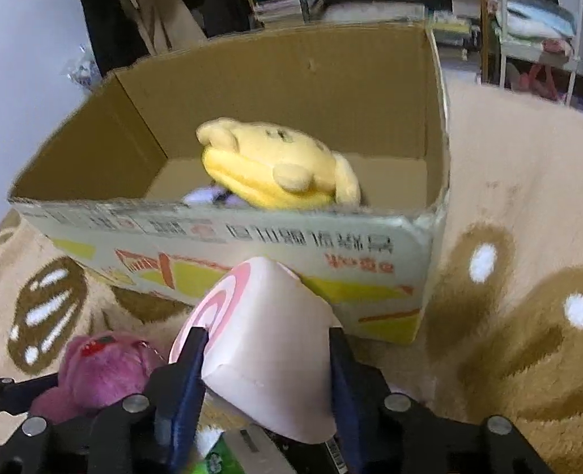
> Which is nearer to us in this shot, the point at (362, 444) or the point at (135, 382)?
point at (362, 444)
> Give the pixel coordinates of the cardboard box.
(239, 235)
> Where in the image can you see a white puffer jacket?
no white puffer jacket in view
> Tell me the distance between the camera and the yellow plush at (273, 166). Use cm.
18.9
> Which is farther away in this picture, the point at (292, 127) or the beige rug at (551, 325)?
point at (292, 127)
